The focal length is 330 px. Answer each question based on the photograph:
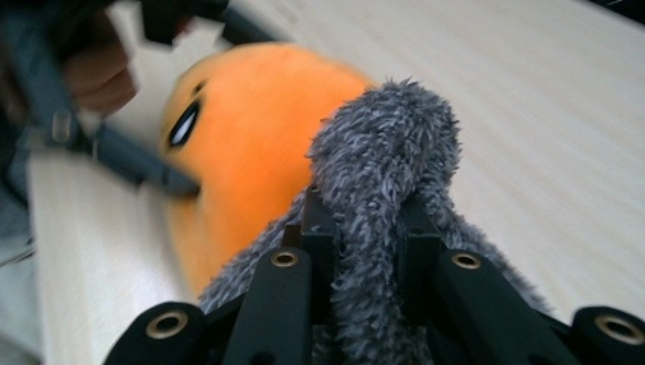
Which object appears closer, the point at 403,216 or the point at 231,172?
the point at 403,216

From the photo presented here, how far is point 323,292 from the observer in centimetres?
7.6

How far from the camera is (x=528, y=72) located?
317 millimetres

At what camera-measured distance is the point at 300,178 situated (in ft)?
0.371

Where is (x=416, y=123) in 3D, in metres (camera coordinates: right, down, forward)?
(0.025, -0.015, 0.087)

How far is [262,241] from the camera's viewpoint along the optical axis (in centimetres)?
9.3

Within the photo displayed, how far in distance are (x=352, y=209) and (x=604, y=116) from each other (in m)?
0.314

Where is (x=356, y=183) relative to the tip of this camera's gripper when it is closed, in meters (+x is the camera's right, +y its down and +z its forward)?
(0.000, -0.006, -0.031)

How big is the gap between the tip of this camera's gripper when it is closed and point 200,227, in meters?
0.063

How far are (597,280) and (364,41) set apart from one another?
0.917 ft

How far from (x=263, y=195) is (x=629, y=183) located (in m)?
0.270

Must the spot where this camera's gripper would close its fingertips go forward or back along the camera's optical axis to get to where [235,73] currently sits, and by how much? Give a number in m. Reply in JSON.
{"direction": "forward", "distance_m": 0.026}

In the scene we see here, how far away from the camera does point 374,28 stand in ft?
1.183

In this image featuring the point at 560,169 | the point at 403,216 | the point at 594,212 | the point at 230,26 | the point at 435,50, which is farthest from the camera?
the point at 435,50

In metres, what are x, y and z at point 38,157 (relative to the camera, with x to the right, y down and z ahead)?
(-0.207, -0.018, 0.240)

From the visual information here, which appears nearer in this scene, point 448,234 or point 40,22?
point 448,234

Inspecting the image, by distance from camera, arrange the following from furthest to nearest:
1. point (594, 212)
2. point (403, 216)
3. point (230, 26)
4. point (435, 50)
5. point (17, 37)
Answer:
point (435, 50)
point (594, 212)
point (230, 26)
point (17, 37)
point (403, 216)

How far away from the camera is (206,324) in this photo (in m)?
0.060

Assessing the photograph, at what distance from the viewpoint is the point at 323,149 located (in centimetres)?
8.9

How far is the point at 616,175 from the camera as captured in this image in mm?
241

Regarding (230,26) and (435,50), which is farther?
(435,50)

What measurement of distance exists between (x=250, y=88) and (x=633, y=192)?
27.2cm

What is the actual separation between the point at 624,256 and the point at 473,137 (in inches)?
4.73

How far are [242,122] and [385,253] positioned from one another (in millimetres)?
81

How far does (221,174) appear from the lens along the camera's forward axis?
12.7cm

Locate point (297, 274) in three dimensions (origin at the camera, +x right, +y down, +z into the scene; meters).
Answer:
(-0.005, 0.018, 0.065)

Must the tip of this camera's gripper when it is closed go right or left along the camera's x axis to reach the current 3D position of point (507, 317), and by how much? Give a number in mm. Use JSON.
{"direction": "right", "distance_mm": 21}
